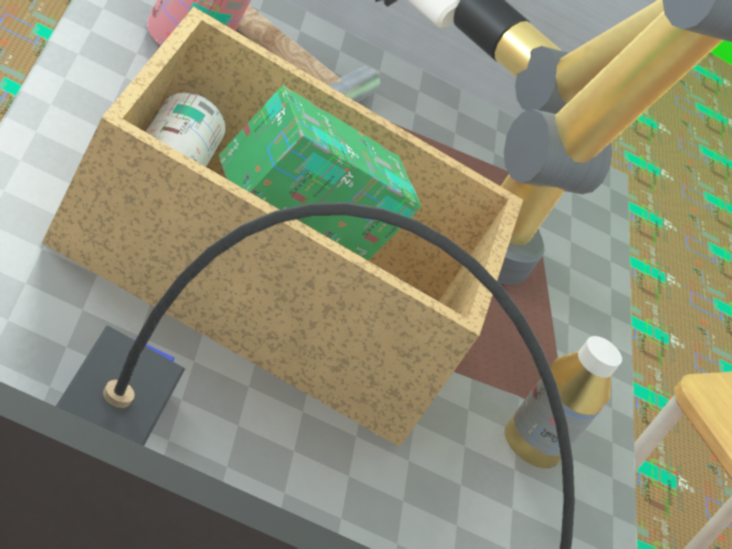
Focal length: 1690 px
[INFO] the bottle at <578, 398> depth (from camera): 4.1 ft
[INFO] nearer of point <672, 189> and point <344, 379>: point <344, 379>
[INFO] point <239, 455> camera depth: 3.8 ft
